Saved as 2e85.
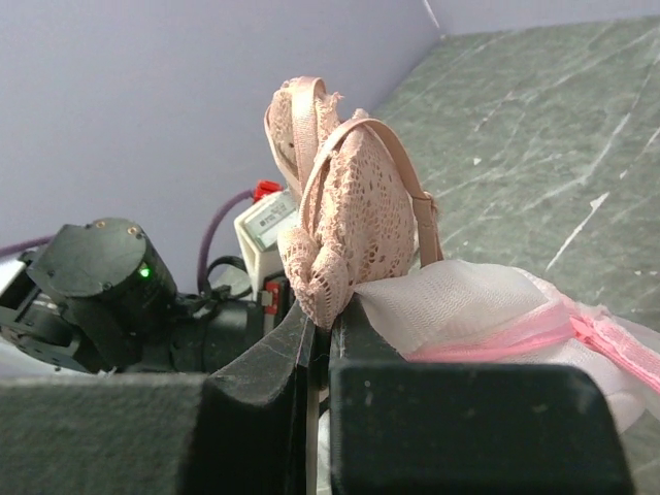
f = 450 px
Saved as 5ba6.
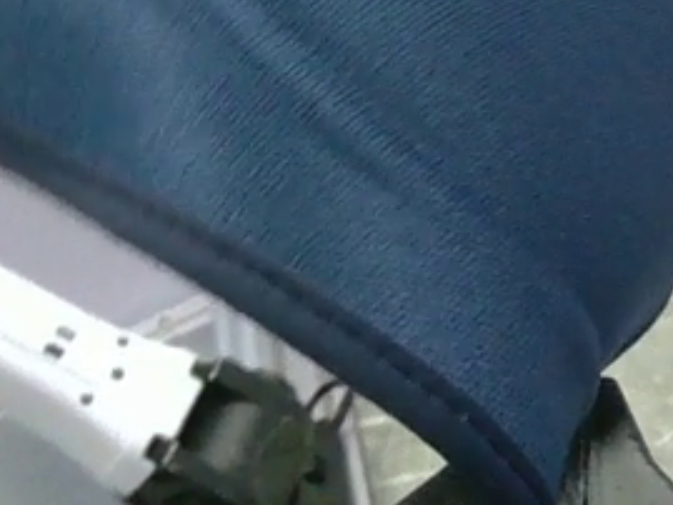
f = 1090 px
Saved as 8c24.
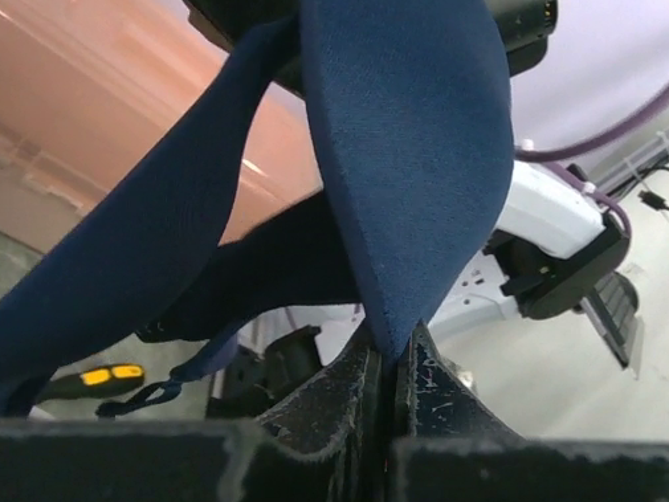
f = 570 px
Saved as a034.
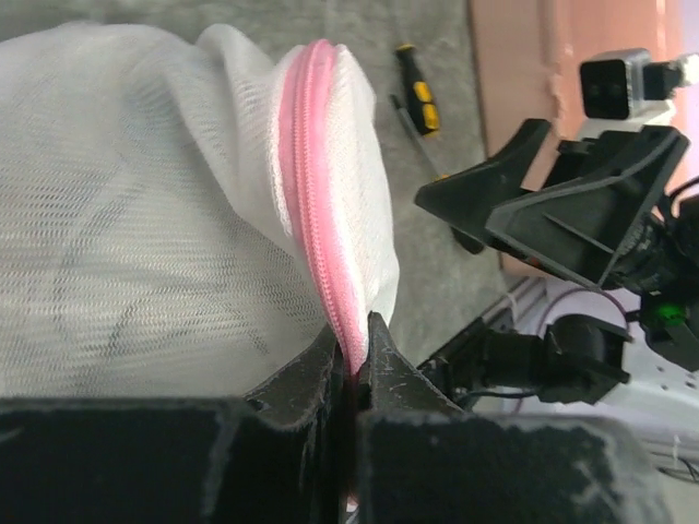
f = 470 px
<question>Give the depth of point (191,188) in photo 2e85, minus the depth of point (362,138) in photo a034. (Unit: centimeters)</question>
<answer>62.6</answer>
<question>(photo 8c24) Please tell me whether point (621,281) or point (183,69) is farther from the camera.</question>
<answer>point (621,281)</answer>
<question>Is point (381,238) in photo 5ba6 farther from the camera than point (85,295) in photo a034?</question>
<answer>no</answer>
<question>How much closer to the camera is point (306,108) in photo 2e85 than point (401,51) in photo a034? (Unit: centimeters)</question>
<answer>28.4</answer>
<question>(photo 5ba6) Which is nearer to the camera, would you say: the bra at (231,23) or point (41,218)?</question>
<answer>bra at (231,23)</answer>
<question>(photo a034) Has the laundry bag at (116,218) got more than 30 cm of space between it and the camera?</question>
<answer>no</answer>
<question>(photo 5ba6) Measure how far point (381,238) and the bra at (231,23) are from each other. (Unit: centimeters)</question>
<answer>2.6</answer>
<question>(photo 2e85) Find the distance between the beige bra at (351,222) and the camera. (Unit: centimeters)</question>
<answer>12.0</answer>
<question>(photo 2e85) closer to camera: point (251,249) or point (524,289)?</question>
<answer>point (524,289)</answer>
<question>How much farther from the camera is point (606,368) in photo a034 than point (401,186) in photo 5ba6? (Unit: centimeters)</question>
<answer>32.5</answer>
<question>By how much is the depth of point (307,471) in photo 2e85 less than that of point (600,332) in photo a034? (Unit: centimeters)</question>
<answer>39.1</answer>
